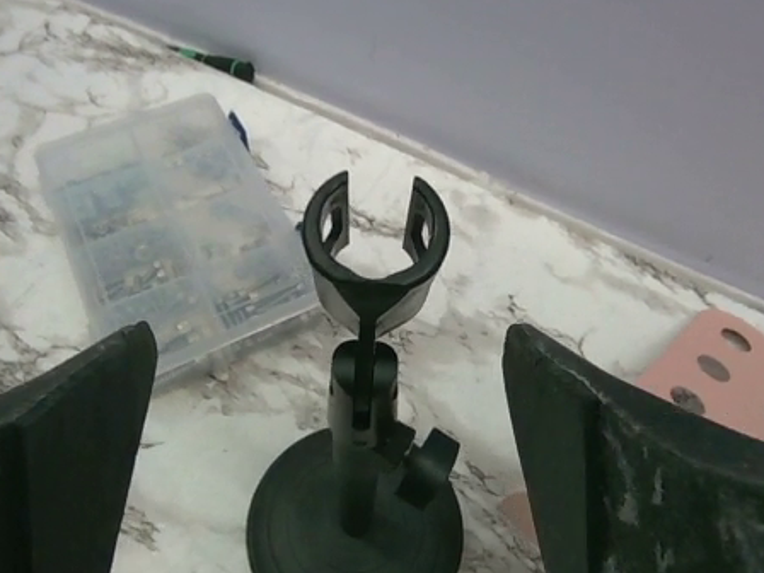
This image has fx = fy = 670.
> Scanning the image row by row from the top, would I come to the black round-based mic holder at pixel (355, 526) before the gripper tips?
no
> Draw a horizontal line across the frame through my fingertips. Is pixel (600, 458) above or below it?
below
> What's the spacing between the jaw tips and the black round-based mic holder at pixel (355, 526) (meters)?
~0.211 meters
